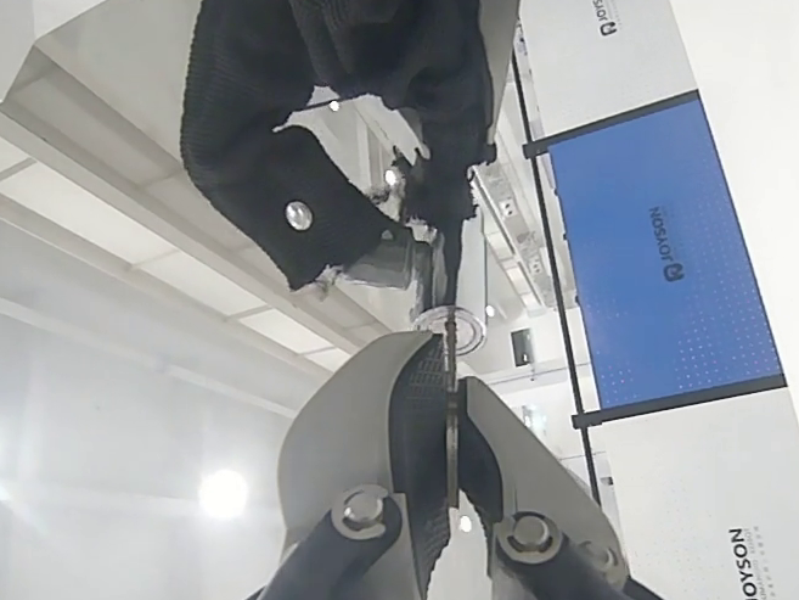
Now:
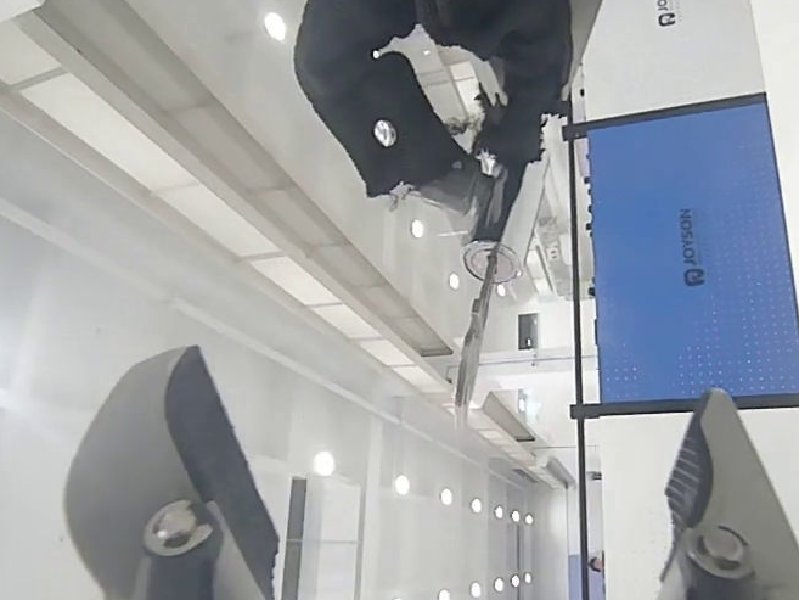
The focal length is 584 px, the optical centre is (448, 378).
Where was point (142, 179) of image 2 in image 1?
[122, 254]
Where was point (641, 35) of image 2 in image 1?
[587, 47]
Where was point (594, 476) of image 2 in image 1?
[606, 482]
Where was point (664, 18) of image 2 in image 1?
[605, 28]
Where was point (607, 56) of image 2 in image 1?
[557, 71]
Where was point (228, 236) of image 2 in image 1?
[213, 297]
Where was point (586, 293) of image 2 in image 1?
[572, 302]
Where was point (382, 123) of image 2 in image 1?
[294, 205]
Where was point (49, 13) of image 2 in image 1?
[11, 108]
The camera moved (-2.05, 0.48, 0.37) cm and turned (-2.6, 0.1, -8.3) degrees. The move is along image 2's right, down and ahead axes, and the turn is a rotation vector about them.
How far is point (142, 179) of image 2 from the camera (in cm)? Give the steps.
In image 1: (122, 254)
Lens distortion: small
With the camera's turn undone = (122, 254) rotated by (2.6, -0.1, 8.3) degrees = (140, 179)
Parallax in x = 140 - 142 = -2 px, too small to triangulate
Depth: about 516.9 cm
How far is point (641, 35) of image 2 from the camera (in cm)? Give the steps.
In image 1: (587, 47)
Lens distortion: too large to triangulate
Depth: about 290.5 cm
